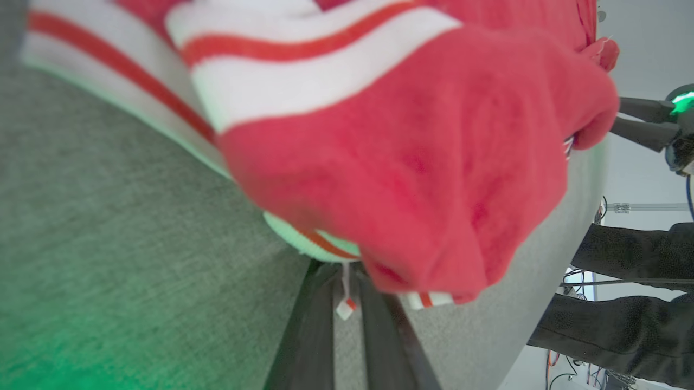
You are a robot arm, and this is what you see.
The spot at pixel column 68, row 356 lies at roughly 5.2 cm from the camera.
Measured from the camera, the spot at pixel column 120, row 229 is 5.8 cm away.
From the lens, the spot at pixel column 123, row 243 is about 5.9 cm away.
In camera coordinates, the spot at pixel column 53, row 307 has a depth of 5.1 cm.
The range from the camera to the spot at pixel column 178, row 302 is 6.6 cm.
